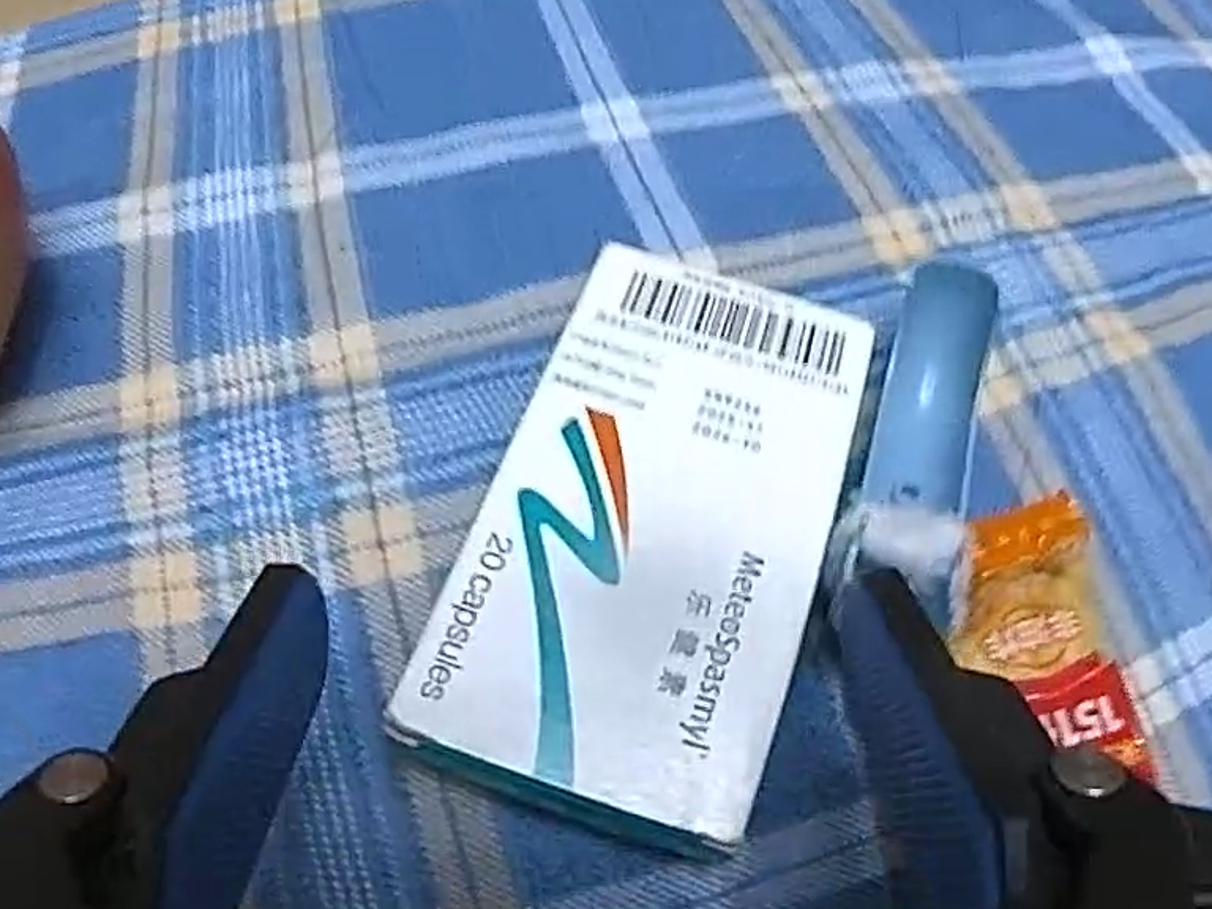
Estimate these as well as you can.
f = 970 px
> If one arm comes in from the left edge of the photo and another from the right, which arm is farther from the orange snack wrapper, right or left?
left
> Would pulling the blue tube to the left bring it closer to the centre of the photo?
yes
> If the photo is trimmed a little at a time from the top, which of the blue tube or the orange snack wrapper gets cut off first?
the blue tube
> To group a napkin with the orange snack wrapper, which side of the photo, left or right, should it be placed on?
right
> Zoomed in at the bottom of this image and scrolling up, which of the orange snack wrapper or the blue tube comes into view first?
the orange snack wrapper
